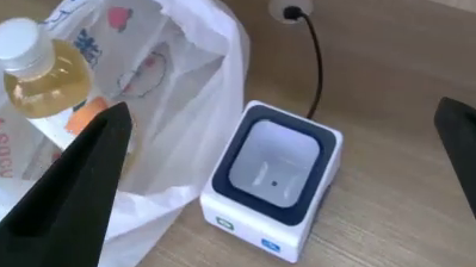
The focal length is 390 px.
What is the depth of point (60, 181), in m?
0.085
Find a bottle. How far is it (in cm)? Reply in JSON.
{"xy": [51, 91], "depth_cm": 29.2}
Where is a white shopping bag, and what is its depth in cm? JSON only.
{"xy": [160, 38], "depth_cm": 48.4}
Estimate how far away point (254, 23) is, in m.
0.512
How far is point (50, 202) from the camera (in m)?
0.082
